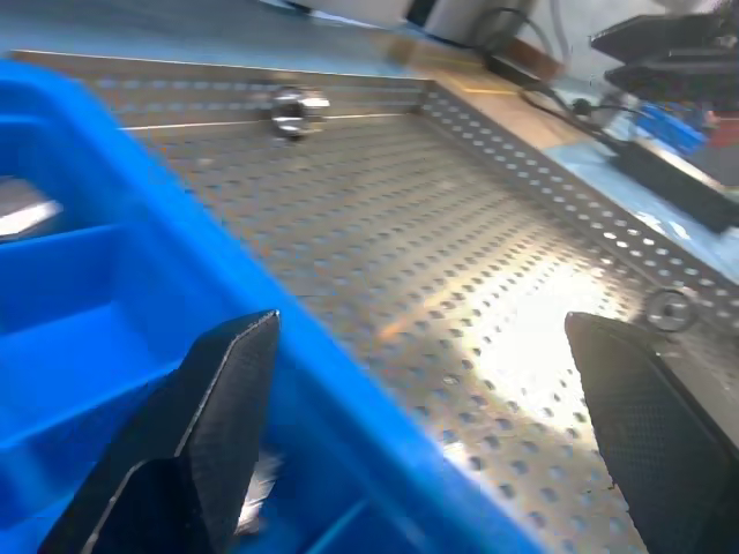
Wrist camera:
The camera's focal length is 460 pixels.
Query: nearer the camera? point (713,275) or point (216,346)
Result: point (216,346)
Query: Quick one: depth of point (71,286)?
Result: 14.4 centimeters
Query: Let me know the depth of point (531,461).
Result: 19.6 centimeters
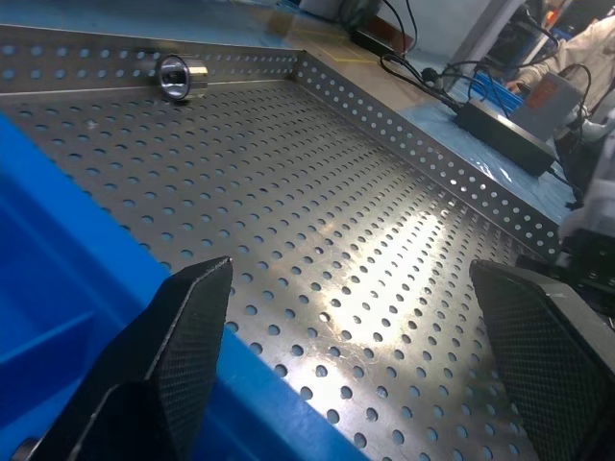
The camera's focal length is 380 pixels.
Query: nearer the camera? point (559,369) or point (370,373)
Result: point (559,369)
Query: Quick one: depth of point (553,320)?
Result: 7.0 centimeters
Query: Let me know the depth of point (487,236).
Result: 40.0 centimeters
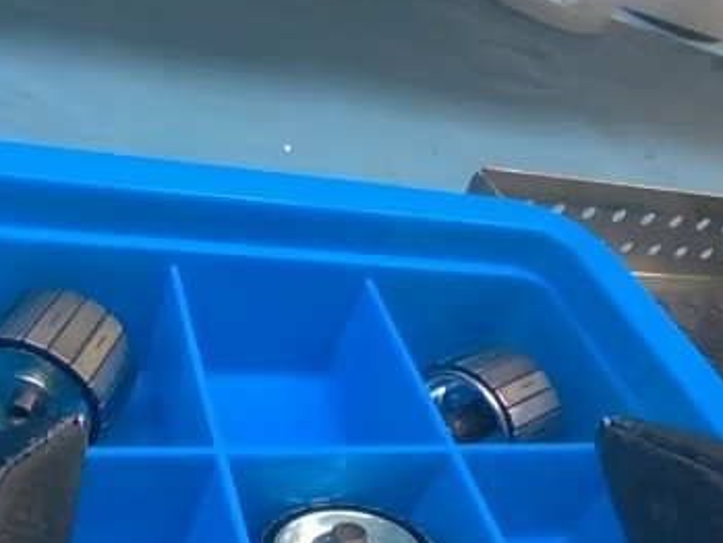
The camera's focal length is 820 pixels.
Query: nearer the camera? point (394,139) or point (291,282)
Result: point (291,282)
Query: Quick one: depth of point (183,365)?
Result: 17.1 centimeters
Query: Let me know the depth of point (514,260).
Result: 23.0 centimeters
